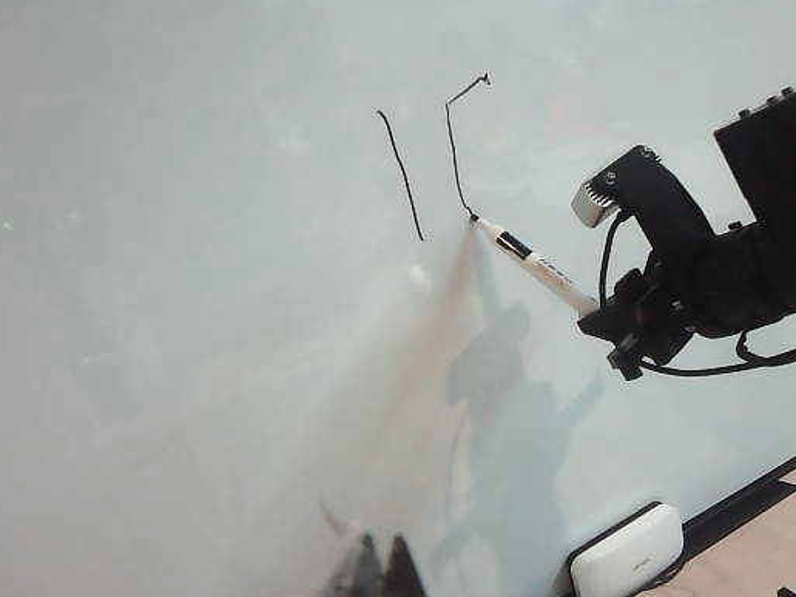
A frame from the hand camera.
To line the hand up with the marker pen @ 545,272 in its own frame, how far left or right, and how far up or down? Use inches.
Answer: Right by 3 inches, then down by 7 inches.
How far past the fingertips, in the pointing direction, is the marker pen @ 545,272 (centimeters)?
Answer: 40 centimeters.
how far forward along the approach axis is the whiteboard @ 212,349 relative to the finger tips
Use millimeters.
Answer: 341 millimeters.
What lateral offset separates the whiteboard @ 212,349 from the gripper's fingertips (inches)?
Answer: Left by 6 inches.
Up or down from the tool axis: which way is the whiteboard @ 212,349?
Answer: Down.
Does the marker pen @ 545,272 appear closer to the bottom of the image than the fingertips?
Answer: No.
